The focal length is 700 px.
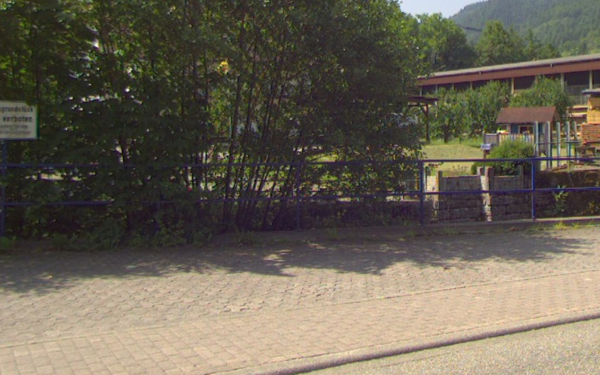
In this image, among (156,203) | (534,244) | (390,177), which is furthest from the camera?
(390,177)

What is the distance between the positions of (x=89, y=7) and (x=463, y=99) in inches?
2193

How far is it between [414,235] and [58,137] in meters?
5.38

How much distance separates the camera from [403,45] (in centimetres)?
961

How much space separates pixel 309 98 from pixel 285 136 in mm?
1017

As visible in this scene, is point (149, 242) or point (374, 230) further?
point (374, 230)

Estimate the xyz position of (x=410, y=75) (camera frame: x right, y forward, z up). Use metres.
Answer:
(1.62, 10.07, 1.57)

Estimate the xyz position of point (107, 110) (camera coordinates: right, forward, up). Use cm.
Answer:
(-256, 964, 101)

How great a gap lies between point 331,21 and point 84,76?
3483 mm

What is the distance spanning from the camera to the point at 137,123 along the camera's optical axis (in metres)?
9.95

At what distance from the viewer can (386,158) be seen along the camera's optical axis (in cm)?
1101

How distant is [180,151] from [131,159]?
683 mm

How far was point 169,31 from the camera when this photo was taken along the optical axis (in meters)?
9.48

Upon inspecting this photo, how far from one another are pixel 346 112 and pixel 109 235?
371 centimetres

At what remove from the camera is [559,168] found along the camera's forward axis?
24.2m

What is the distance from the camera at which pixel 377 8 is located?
1014cm

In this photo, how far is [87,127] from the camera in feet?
32.5

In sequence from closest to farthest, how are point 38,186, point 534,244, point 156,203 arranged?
point 534,244 < point 38,186 < point 156,203

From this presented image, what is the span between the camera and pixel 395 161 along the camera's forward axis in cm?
1112

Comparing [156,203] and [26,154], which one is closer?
[156,203]

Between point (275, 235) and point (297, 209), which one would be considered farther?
point (297, 209)

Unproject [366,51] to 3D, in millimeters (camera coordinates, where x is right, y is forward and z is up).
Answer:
(990, 10118, 1918)

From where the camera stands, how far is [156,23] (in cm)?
1071
